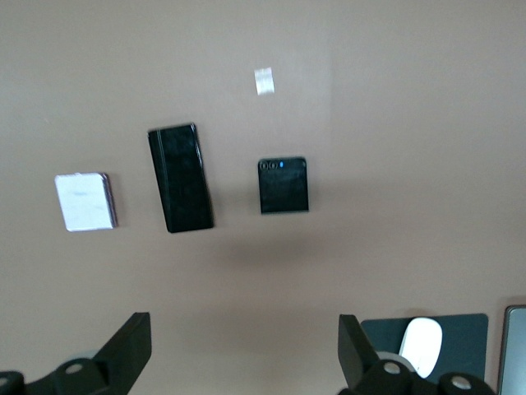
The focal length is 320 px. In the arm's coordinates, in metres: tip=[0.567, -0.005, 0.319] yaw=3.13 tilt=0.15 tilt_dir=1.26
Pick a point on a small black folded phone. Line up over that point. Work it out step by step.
Small black folded phone: at (283, 183)
Spot straight below the gripper: (267, 194)
Offset right in the image ~ 0.024 m
Offset up in the image ~ 0.016 m
Image right, in the arm's axes = (cos(yaw), sin(yaw)) = (cos(3.13), sin(3.13)) = (-1.000, 0.012)
Image up, in the arm's axes = (-sin(yaw), cos(yaw)) = (-0.012, -1.000)
Move = offset right * image right + offset up * image up = 0.024 * (-1.000, 0.012) + 0.016 * (-0.012, -1.000) = (-0.024, -0.016) m
Target = tip + move = (0.567, -0.005) + (-0.024, -0.016) = (0.543, -0.021) m
Distance to move = sqrt((-0.024)**2 + (-0.016)**2) = 0.029 m
Lined up to begin with (within 0.02 m)? 0.029 >= 0.02, so no
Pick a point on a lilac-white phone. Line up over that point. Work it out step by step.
Lilac-white phone: at (83, 201)
Spot straight below the gripper: (267, 194)
Offset right in the image ~ -0.279 m
Offset up in the image ~ -0.004 m
Image right, in the arm's axes = (cos(yaw), sin(yaw)) = (cos(3.13), sin(3.13)) = (-1.000, 0.012)
Image up, in the arm's axes = (-sin(yaw), cos(yaw)) = (-0.012, -1.000)
Move = offset right * image right + offset up * image up = -0.279 * (-1.000, 0.012) + (-0.004) * (-0.012, -1.000) = (0.279, 0.001) m
Target = tip + move = (0.567, -0.005) + (0.279, 0.001) = (0.846, -0.004) m
Distance to move = sqrt(0.279**2 + 0.001**2) = 0.279 m
Lined up to begin with (within 0.02 m)? 0.279 >= 0.02, so no
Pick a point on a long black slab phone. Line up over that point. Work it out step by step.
Long black slab phone: at (180, 177)
Spot straight below the gripper: (267, 194)
Offset right in the image ~ -0.129 m
Offset up in the image ~ 0.029 m
Image right, in the arm's axes = (cos(yaw), sin(yaw)) = (cos(3.13), sin(3.13)) = (-1.000, 0.012)
Image up, in the arm's axes = (-sin(yaw), cos(yaw)) = (-0.012, -1.000)
Move = offset right * image right + offset up * image up = -0.129 * (-1.000, 0.012) + 0.029 * (-0.012, -1.000) = (0.129, -0.031) m
Target = tip + move = (0.567, -0.005) + (0.129, -0.031) = (0.696, -0.036) m
Distance to move = sqrt(0.129**2 + (-0.031)**2) = 0.133 m
Lined up to begin with (within 0.02 m)? 0.133 >= 0.02, so no
